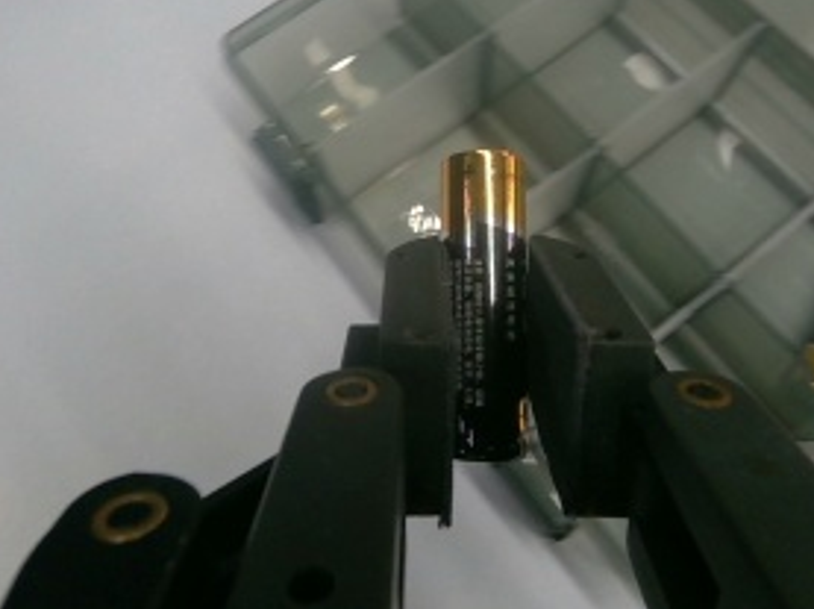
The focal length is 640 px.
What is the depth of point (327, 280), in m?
0.210
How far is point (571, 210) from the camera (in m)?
0.207
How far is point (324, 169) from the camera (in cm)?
17.8
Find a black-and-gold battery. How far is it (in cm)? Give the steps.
Location: (483, 172)
Edge pixels: (482, 151), (493, 459)
Size in the image = sqrt((493 - 482)^2 + (459 - 151)^2) = 308 px
Physical size ≈ 4.3 cm
Distance from the camera = focal length * physical size / size in the image = 640 * 4.3 / 308 = 8.9 cm
